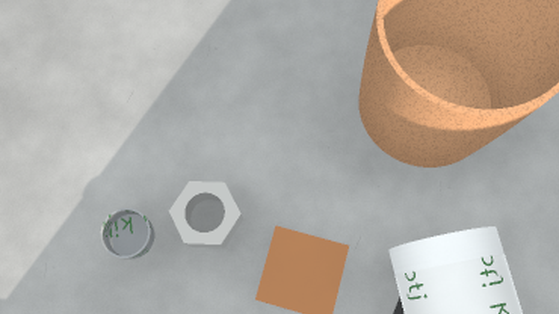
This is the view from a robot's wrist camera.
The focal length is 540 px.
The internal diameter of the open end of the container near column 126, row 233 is 29 millimetres.
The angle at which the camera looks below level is 74 degrees.
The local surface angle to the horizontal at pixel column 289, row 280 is 0 degrees.
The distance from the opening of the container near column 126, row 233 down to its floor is 11 millimetres.
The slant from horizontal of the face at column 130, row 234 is 0 degrees.
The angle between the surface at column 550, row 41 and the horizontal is 89 degrees.
